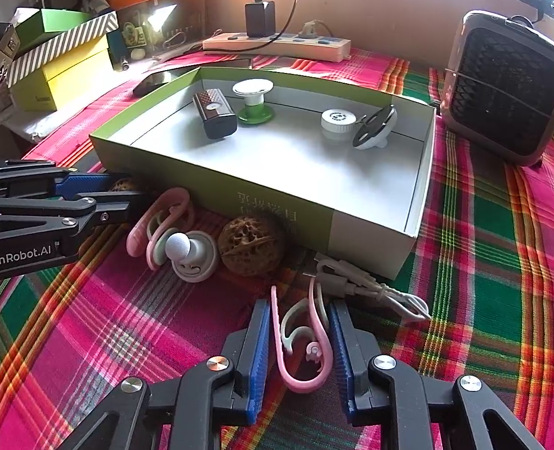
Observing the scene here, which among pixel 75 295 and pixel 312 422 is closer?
pixel 312 422

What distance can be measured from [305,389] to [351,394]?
0.108 ft

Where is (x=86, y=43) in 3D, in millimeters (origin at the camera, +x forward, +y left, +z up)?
(350, 346, 327)

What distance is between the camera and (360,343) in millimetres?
86

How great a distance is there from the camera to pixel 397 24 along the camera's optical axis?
0.40 m

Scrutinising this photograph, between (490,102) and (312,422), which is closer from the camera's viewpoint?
(312,422)

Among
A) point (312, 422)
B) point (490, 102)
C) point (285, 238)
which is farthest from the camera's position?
point (490, 102)

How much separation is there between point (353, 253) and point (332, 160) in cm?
8.9

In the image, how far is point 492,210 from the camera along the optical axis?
16.5 cm

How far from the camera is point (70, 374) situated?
0.346ft

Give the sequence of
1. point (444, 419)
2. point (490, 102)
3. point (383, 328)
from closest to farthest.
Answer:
point (444, 419)
point (383, 328)
point (490, 102)

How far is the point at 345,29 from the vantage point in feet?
1.49

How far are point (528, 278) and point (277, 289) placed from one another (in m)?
0.16

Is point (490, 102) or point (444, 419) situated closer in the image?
point (444, 419)

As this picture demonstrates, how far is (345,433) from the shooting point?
0.295 ft

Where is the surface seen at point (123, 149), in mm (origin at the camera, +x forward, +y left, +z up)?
(173, 106, 52)

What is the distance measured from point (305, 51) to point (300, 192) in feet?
1.04

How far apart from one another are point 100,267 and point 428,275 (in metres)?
0.19

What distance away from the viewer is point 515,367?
94 mm

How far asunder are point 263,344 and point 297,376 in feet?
0.11

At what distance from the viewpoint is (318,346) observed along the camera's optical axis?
106mm

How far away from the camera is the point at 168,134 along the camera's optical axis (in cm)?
23.8

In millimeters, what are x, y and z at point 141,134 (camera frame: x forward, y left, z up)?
(238, 128, 85)
